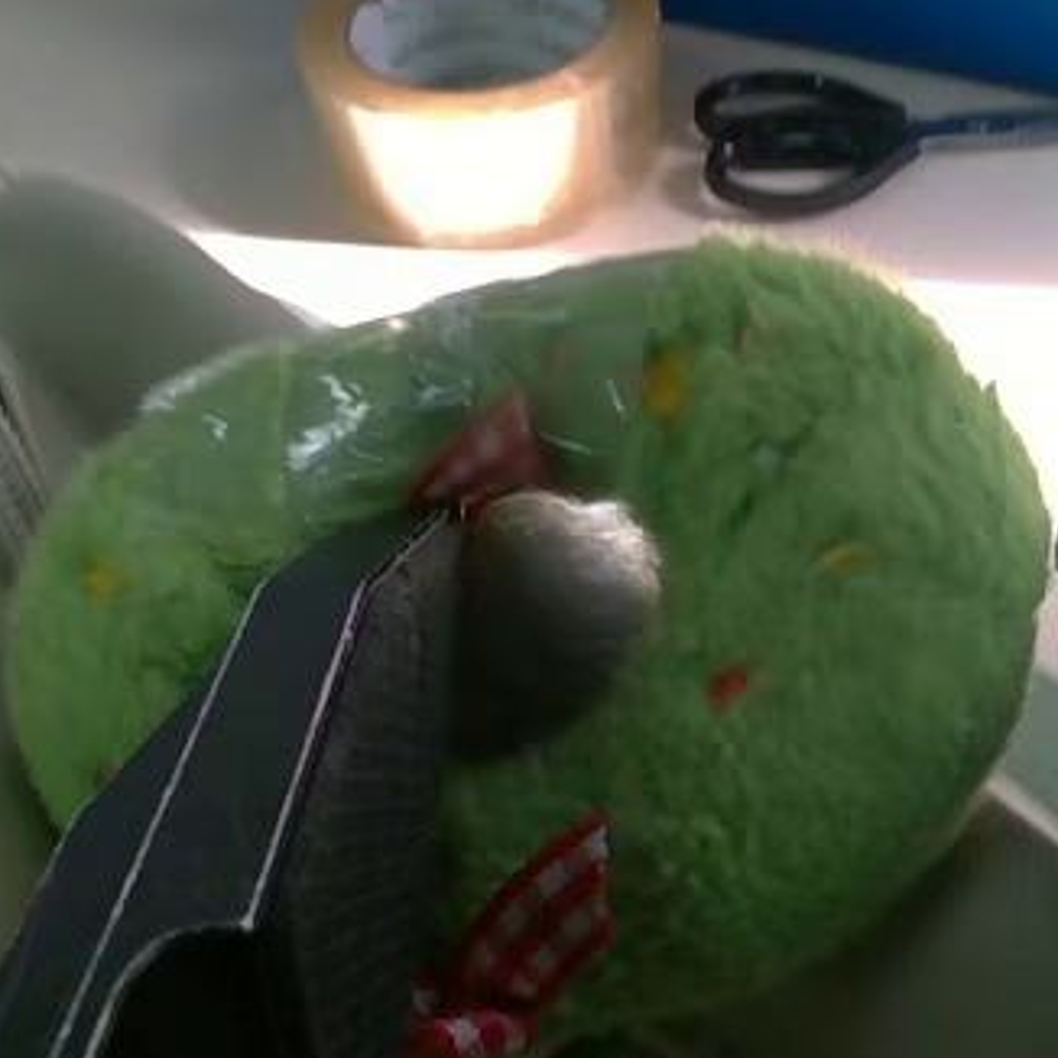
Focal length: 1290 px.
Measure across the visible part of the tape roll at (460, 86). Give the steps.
Physical size ~ 9.4 cm
Opposite edges: (309, 86), (657, 86)
Apparent size = 657 - 309 = 348 px
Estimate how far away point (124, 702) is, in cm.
9.2
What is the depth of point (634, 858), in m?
0.091
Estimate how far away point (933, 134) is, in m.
0.381
